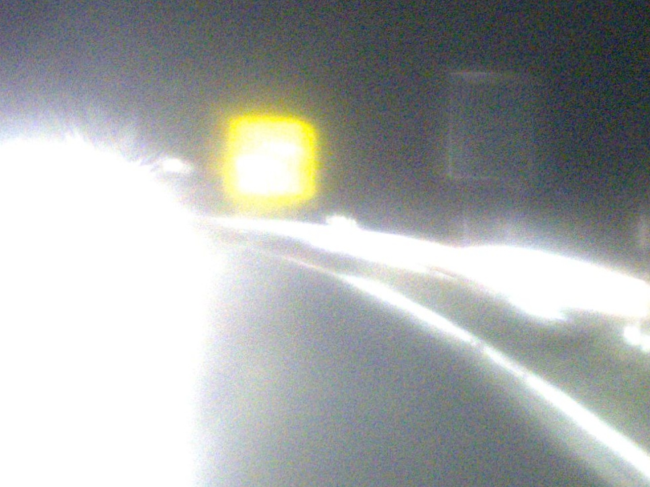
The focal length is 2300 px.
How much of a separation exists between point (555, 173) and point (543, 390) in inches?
674

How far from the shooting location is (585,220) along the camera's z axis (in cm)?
3906

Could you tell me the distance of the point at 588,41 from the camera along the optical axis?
1704 inches

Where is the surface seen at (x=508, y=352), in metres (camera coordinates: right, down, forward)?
(1.79, 1.06, 22.45)

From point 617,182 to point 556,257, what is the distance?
1659mm

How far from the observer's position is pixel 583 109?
42568 millimetres

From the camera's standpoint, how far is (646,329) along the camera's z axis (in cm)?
2249

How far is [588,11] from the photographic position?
44.1m

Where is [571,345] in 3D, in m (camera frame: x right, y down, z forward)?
(2.44, 1.01, 22.71)

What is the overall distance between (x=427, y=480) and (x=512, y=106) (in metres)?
22.9

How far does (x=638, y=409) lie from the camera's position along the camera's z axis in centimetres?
1542

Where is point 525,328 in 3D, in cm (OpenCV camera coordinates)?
(216, 91, 2474)

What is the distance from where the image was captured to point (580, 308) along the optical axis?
2812 centimetres

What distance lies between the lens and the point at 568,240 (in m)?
38.2

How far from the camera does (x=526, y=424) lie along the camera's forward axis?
16.0 m

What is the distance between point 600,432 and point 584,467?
1.65 metres
